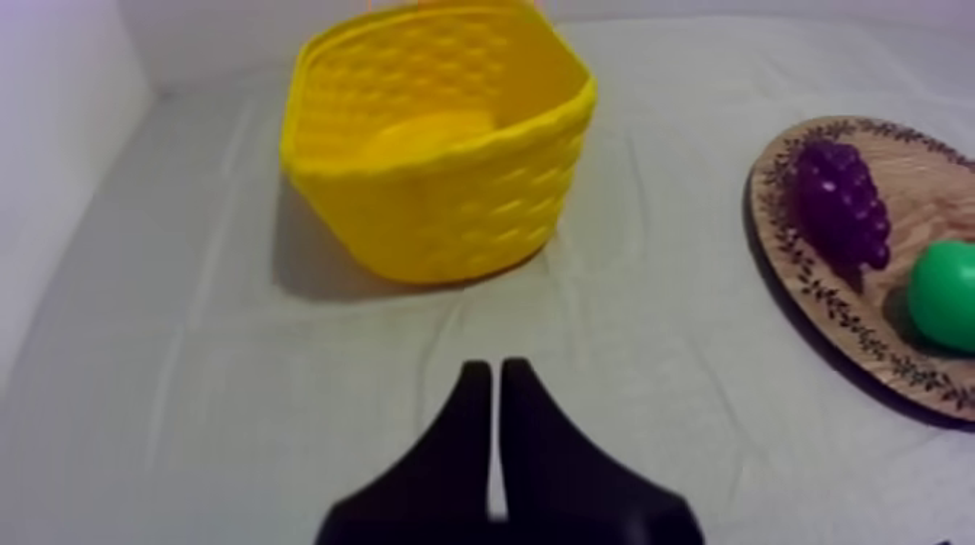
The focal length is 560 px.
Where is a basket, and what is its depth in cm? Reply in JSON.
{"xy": [435, 161], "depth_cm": 27.1}
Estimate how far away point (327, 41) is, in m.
0.420
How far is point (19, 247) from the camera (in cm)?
38.7
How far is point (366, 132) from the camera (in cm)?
47.2
